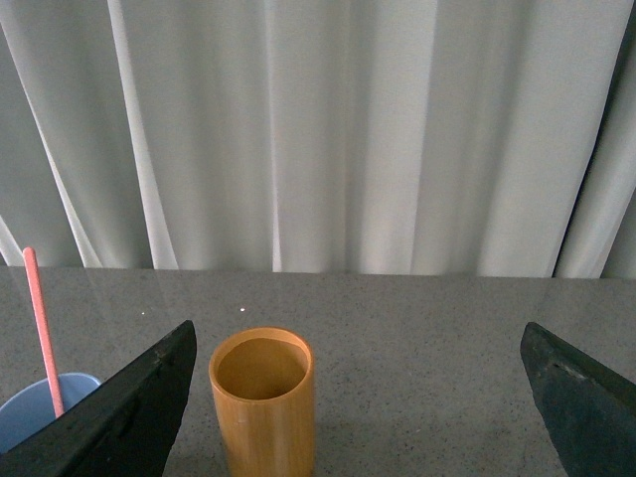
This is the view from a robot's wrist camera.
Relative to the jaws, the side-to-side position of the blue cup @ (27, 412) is 0.245 m left.
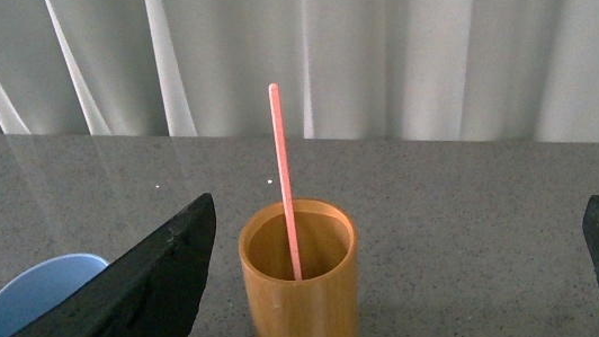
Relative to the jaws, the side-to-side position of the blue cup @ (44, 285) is 0.234 m left.
